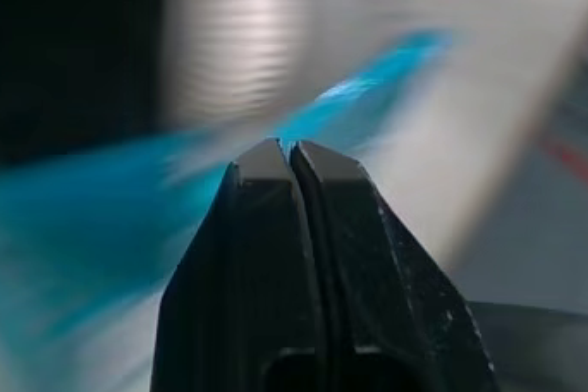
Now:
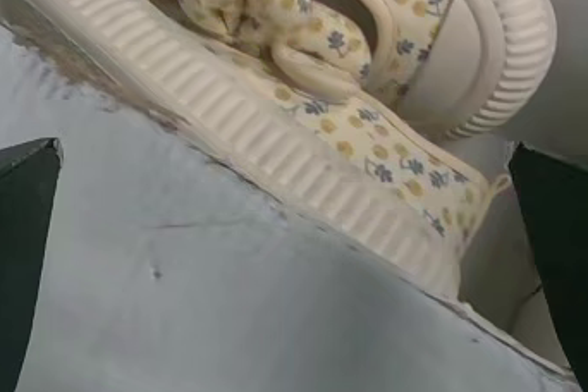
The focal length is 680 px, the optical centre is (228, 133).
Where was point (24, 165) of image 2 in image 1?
on the gripper
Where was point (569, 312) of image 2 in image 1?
on the gripper
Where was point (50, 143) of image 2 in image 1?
on the gripper
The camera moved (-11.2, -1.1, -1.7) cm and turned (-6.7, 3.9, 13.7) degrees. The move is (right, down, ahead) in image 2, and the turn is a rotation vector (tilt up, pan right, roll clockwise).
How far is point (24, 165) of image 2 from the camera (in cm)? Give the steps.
Match in image 1: it moves with the camera, so can't triangulate
Depth by eye: about 9.0 cm
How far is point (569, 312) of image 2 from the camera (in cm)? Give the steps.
Match in image 1: it moves with the camera, so can't triangulate
Depth by eye: about 8.6 cm
